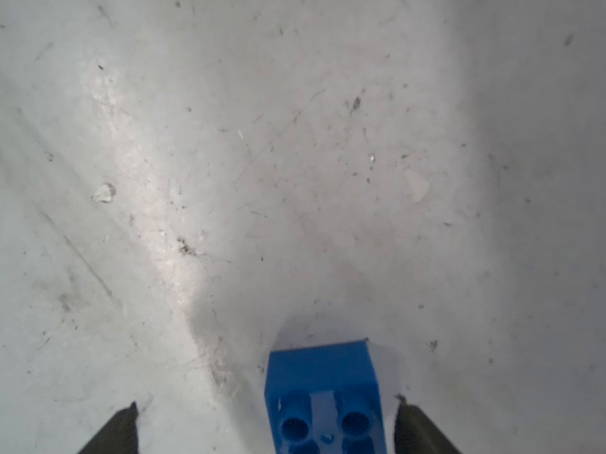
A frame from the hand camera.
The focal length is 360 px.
For alignment with the blue brick located at 323,401, how should the TCP move across and up or down in its own frame? Use m.
right 0.014 meters, up 0.003 meters
Depth of the blue brick located at 323,401 from the viewer?
(a) 0.099 meters
(b) 0.244 meters
(c) 0.156 meters
(d) 0.382 meters
a
